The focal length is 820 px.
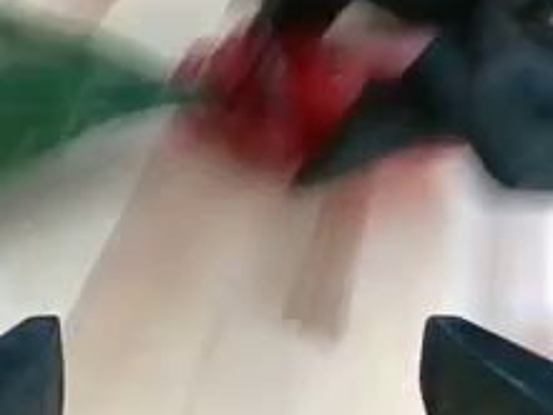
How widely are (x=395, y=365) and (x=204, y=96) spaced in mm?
126

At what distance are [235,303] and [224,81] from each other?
0.09 meters

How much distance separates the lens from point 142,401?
0.25 metres

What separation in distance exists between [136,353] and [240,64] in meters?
0.12

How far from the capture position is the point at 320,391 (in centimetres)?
28.2

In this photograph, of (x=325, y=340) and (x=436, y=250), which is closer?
(x=325, y=340)

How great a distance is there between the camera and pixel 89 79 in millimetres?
287

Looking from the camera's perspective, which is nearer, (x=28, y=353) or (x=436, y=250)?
(x=28, y=353)

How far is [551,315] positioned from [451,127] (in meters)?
0.14

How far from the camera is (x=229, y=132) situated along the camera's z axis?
333 mm

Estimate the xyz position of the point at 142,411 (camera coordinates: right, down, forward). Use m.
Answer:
(-0.041, 0.062, 0.245)

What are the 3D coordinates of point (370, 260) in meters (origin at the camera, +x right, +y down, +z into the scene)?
(0.037, 0.022, 0.338)

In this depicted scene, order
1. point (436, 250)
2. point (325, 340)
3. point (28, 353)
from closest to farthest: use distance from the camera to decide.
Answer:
point (28, 353), point (325, 340), point (436, 250)

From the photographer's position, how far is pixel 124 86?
0.30 metres

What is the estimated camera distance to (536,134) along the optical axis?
0.25 metres

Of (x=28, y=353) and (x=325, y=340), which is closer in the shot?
(x=28, y=353)

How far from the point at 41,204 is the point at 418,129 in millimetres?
130

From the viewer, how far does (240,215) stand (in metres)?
0.32

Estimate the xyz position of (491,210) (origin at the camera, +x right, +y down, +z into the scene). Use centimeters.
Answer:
(9.9, 0.1, 39.9)

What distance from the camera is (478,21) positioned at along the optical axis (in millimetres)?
261

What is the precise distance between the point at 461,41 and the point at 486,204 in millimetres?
147

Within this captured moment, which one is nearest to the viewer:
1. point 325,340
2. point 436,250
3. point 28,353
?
point 28,353

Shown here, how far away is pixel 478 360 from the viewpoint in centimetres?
9.3
